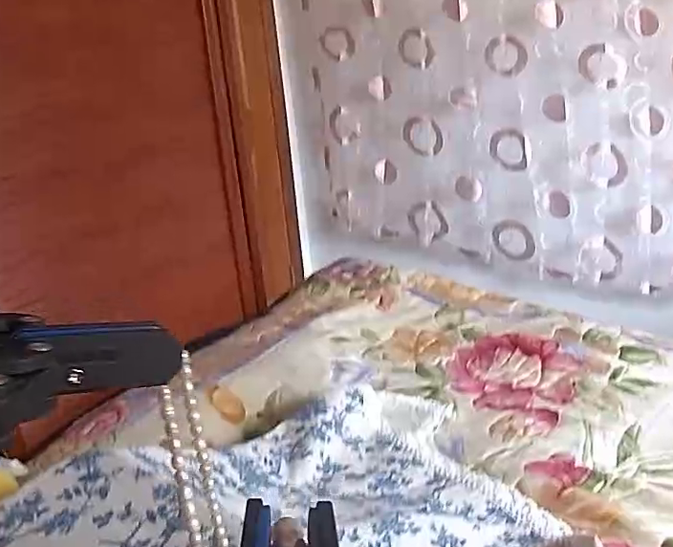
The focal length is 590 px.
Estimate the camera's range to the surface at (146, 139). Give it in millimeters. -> 1133 mm
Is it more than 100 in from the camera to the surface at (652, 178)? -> nope
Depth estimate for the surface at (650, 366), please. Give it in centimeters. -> 105.5 cm
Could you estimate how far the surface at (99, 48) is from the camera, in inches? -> 39.5 in
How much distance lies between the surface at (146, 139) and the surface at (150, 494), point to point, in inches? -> 34.2 in
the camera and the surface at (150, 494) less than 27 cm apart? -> nope
